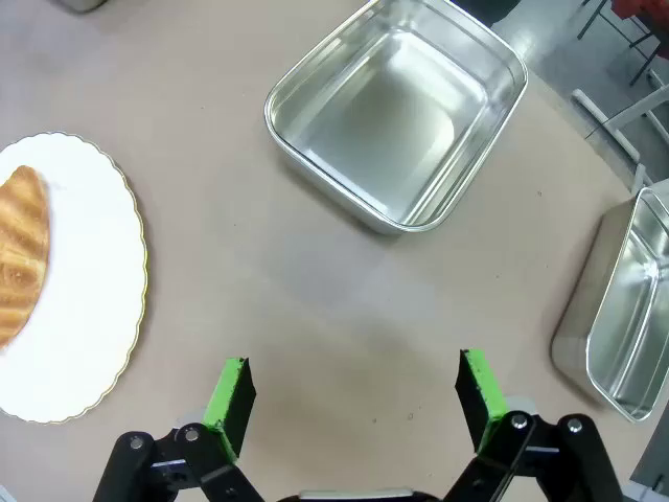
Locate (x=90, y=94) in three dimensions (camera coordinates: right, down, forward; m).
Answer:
(-0.207, -0.138, 0.251)

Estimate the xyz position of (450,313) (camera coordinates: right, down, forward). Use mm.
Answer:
(83, 40, 264)

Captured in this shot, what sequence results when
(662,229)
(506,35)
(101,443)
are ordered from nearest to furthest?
(101,443), (662,229), (506,35)

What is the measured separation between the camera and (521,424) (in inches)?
3.71

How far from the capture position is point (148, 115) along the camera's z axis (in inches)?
10.05

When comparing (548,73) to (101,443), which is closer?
(101,443)

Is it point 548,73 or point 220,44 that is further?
point 548,73

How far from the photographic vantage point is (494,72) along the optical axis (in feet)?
0.855

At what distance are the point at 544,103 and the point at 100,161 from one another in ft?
1.256

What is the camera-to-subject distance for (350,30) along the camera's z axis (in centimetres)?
23.1

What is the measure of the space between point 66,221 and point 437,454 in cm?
32.6

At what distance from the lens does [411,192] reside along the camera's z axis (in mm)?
269

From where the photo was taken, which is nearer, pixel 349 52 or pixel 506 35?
pixel 349 52

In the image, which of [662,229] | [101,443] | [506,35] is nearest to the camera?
[101,443]

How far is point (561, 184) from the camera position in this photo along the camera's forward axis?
0.292 metres

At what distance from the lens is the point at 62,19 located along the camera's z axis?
0.837 ft

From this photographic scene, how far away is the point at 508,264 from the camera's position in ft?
0.903

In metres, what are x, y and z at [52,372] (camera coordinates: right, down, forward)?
(-0.206, 0.083, 0.212)

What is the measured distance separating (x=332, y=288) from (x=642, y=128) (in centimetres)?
213.9

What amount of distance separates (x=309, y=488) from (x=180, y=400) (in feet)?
0.366

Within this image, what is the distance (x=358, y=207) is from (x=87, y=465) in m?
0.280

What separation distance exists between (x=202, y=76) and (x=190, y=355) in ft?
0.694

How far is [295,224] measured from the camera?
25.9 cm
